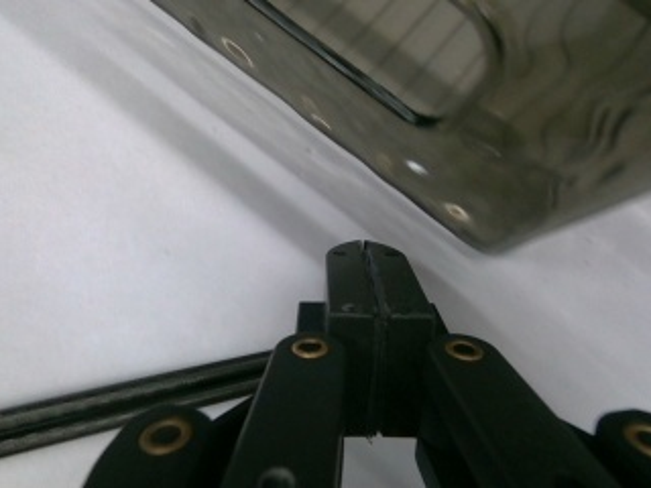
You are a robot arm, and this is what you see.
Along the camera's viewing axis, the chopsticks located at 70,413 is 0.10 meters out.
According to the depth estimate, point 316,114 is 0.12 meters from the camera.
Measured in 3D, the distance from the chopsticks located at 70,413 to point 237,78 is 0.09 meters.
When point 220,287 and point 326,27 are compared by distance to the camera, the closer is point 326,27.
